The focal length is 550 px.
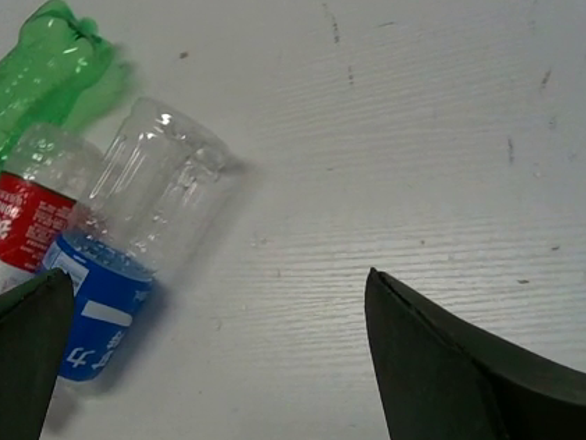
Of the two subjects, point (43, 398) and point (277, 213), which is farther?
point (277, 213)

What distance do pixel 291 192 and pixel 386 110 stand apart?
0.07m

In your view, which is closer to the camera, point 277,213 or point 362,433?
point 362,433

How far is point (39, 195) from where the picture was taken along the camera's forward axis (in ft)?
1.06

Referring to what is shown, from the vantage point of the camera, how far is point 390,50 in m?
0.34

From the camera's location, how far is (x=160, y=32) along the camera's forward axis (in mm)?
403

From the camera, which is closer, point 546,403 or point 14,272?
point 546,403

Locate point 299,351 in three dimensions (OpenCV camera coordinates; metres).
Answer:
(0.003, 0.072, 0.298)

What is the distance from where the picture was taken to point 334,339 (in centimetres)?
29.4

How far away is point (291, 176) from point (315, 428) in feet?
0.47

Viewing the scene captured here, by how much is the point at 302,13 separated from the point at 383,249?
0.17 meters

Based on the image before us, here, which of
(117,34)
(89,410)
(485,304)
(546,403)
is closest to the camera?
(546,403)

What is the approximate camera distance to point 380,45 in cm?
33.8

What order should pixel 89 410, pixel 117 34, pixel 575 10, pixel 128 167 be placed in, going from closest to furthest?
pixel 575 10, pixel 89 410, pixel 128 167, pixel 117 34

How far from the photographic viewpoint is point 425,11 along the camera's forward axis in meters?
0.34

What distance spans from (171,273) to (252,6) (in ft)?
0.64

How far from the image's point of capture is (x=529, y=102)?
298mm

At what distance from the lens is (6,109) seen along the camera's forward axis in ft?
1.23

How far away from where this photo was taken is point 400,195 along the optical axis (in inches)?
12.05

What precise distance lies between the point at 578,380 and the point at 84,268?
0.849 ft

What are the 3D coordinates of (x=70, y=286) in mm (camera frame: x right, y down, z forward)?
(-61, 18, 145)

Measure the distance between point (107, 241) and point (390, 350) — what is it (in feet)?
0.90

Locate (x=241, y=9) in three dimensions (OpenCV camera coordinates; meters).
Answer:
(-0.037, -0.149, 0.382)
